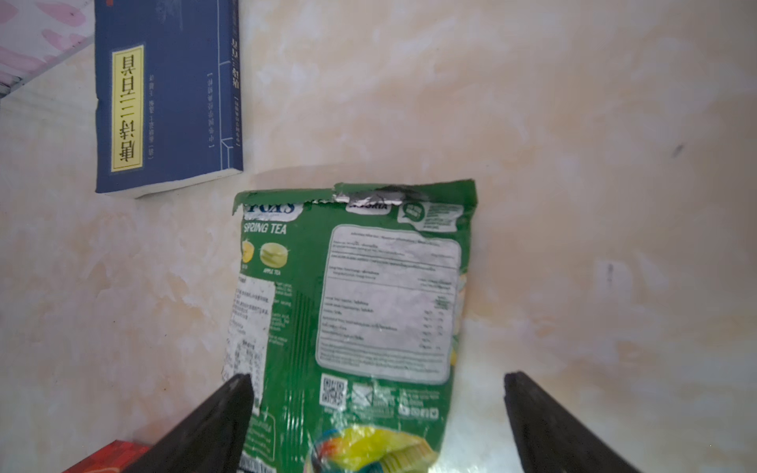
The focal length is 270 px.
Query: On a slide of this picture viewed from its reverse side, which way from the blue booklet is the green packet @ <348, 309>, left or right?
a: left
b: right
Result: a
Query: Which of the gripper's sides, right or left, faces the blue booklet from the wrist camera's view?
a: right
b: left
Result: b
